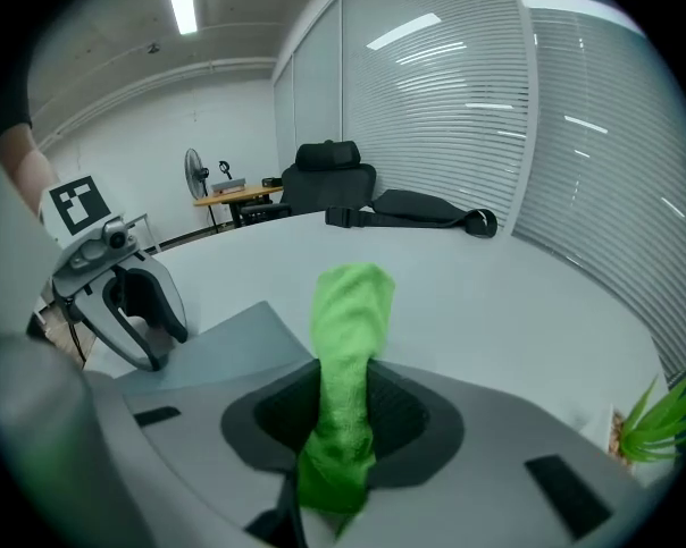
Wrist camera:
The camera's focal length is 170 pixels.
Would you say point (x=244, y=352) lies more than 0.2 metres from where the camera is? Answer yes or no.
no
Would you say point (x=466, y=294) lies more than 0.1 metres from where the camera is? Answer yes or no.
yes
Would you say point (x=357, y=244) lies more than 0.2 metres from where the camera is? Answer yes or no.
yes
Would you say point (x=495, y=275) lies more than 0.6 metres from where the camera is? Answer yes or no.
no
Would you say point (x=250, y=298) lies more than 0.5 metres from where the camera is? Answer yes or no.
no
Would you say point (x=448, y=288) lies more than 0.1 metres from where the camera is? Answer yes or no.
yes
